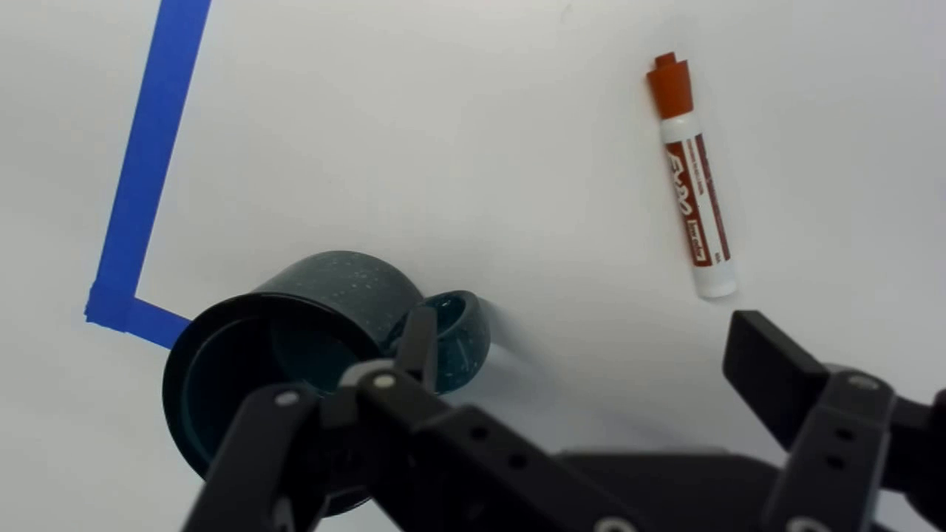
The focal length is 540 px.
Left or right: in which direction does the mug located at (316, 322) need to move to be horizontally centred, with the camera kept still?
Right.

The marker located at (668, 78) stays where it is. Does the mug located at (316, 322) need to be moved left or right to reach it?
Right.

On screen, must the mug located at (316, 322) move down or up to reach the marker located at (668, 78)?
Up.

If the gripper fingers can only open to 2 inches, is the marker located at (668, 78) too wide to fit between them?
No.

